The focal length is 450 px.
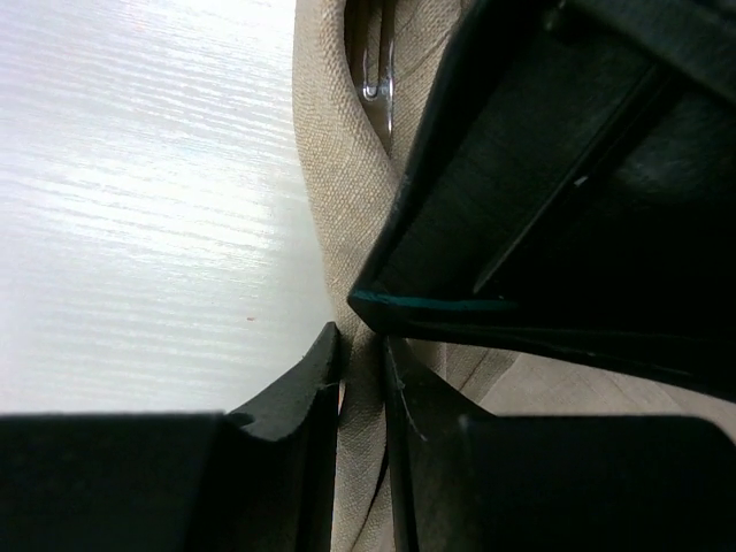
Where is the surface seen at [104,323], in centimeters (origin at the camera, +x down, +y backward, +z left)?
(1.6, -15.0, 8.8)

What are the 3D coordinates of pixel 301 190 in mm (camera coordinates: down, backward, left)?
(-27, -141, 20)

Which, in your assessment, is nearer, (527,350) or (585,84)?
(585,84)

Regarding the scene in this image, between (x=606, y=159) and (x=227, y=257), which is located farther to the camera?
(x=227, y=257)

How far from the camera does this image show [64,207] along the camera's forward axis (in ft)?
0.455

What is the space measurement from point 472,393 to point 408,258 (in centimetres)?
9.0

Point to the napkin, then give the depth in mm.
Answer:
[345, 183], 121 mm

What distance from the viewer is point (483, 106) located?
0.069m

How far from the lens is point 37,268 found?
0.144 m

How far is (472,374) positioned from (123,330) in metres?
0.121

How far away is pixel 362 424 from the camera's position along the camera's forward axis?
0.139 meters

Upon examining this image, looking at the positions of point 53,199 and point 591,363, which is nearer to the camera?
point 591,363

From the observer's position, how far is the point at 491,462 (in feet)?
0.118

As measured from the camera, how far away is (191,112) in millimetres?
133

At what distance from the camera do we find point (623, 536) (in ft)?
0.097

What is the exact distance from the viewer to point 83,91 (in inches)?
5.10

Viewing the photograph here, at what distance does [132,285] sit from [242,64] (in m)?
0.078

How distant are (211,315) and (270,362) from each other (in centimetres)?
2.6
